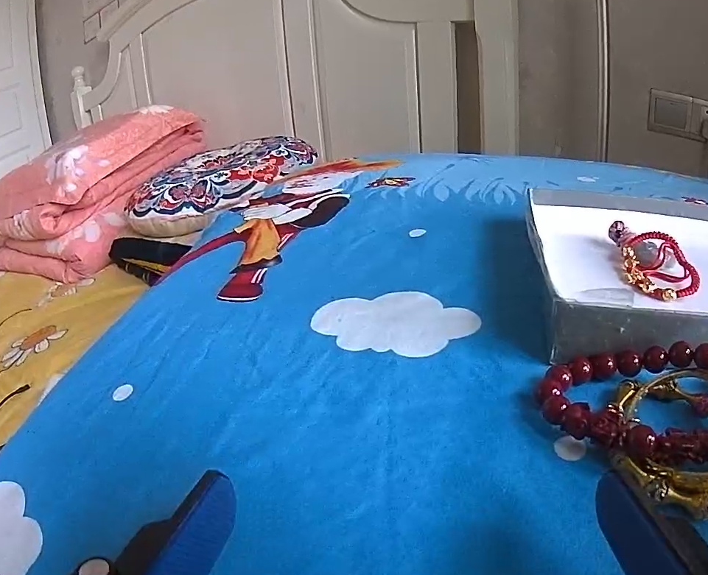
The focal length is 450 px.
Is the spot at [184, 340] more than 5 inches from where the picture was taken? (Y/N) Y.
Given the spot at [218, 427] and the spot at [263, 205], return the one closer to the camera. The spot at [218, 427].
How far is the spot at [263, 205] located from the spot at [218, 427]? 11.4 inches.
